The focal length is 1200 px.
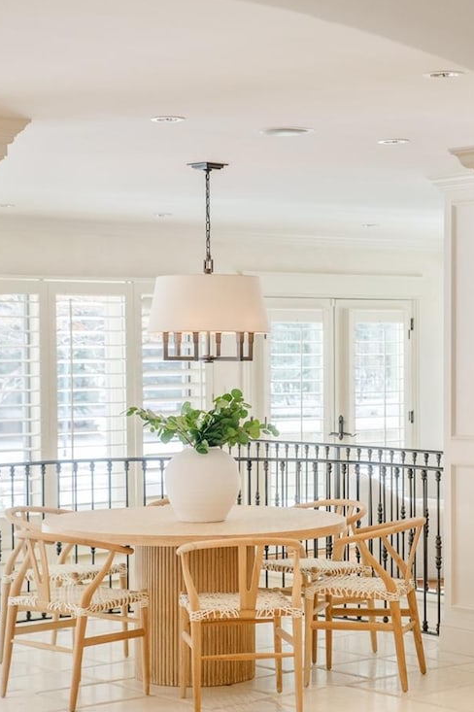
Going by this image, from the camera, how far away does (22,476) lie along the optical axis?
8752mm

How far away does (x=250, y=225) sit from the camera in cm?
960

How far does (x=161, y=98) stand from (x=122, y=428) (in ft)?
16.4

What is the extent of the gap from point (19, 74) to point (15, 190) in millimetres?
3340

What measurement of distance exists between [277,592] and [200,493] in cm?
59

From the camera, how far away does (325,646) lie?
6235mm

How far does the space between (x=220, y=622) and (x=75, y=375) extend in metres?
4.11

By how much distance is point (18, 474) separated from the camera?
28.6 feet

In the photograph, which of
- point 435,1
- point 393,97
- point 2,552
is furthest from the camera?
point 2,552

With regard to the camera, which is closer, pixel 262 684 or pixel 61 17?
pixel 61 17

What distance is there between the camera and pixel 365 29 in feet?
8.32

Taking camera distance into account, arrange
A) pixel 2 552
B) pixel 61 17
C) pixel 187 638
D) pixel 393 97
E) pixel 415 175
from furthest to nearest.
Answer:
pixel 2 552 > pixel 415 175 > pixel 187 638 > pixel 393 97 > pixel 61 17

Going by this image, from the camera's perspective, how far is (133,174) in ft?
22.1

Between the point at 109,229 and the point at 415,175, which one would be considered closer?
the point at 415,175

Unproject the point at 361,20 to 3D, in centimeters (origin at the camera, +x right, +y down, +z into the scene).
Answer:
(26, -69, 248)

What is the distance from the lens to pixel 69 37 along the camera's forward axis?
3684 mm

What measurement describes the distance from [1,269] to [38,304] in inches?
15.0

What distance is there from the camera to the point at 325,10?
96.1 inches

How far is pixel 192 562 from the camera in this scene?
5.75 m

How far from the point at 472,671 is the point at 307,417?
14.5 feet

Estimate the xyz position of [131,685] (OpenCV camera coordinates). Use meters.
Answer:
(-0.51, 1.60, 5.85)

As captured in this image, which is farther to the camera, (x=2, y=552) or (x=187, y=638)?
(x=2, y=552)

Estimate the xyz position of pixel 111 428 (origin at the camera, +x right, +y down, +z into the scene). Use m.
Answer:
(-0.97, 0.56, 9.27)
